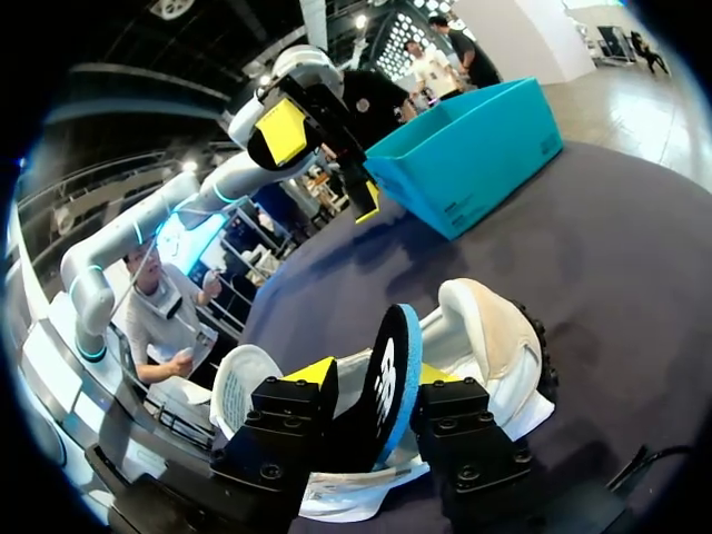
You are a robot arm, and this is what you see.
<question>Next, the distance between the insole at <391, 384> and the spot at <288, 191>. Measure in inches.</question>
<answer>It's about 124.5 inches.</answer>
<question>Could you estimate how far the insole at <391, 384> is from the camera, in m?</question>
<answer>Depth: 0.086 meters.</answer>
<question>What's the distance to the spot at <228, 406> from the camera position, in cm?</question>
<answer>Depth: 8.4 centimeters.</answer>
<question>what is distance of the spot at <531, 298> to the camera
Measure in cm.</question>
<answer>I'd say 18.3 centimeters.</answer>
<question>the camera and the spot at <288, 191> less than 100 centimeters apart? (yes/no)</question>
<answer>No</answer>
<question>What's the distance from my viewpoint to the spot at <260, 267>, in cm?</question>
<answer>356.4 centimeters from the camera.</answer>
